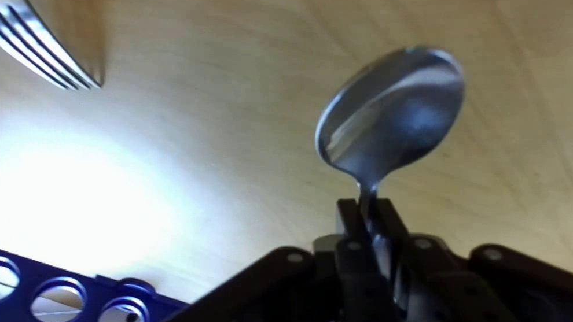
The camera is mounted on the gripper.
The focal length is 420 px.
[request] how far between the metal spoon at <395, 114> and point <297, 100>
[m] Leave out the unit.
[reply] 0.070
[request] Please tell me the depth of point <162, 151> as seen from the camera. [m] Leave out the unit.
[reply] 0.231
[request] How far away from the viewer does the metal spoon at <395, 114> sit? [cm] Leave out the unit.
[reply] 13.3
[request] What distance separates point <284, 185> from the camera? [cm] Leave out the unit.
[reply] 23.7
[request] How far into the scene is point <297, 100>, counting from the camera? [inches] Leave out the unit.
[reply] 7.7
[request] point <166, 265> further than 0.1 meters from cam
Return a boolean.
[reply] true
